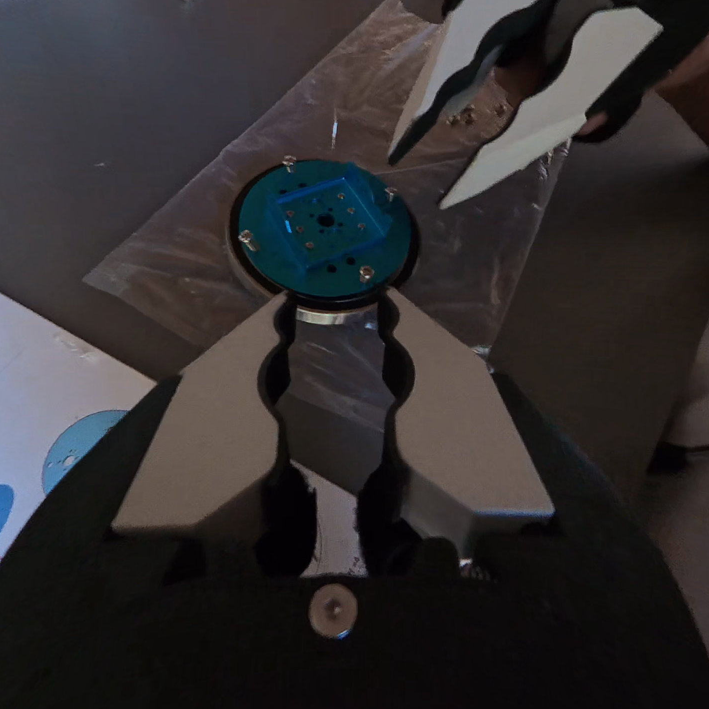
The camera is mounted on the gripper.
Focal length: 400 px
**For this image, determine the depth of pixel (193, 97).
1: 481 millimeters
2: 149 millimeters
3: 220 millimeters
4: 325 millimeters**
3

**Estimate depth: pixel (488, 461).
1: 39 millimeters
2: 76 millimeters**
2

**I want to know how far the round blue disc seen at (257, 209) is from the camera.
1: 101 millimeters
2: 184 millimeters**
2

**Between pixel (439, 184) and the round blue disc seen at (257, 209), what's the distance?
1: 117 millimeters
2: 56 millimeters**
1

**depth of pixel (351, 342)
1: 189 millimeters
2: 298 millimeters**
1

